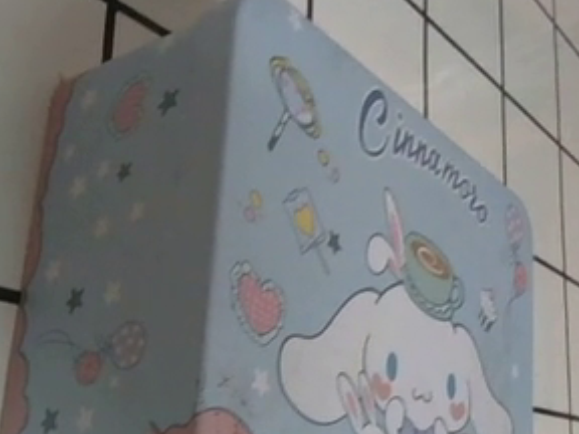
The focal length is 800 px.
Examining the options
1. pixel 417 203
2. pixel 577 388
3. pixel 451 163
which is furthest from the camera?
pixel 577 388

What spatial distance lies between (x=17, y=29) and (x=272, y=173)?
0.306 ft

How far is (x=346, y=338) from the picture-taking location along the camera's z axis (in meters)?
0.20

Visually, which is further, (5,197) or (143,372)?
(5,197)

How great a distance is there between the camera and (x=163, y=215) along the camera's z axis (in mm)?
186

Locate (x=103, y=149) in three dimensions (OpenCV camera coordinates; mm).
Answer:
(-47, -17, 212)

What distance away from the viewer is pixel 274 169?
0.19 m

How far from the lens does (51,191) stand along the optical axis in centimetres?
22.3

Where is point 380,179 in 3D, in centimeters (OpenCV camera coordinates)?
(2.6, -1.0, 22.6)

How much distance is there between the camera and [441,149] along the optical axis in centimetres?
25.9

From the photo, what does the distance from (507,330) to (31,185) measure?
0.17 metres

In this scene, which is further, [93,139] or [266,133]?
[93,139]

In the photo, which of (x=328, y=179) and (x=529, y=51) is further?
(x=529, y=51)

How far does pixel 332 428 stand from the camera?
0.19 m

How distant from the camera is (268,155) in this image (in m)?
0.19

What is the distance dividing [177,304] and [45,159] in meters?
0.08

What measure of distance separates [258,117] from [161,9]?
0.11 m

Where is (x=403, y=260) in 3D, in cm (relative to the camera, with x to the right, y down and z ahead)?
(3.3, 1.3, 23.0)

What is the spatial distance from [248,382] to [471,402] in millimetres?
108

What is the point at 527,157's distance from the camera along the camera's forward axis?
53.0cm

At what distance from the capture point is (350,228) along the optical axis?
0.21 m

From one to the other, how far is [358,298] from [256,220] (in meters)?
0.04

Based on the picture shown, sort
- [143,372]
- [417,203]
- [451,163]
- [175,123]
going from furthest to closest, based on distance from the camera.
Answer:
[451,163], [417,203], [175,123], [143,372]
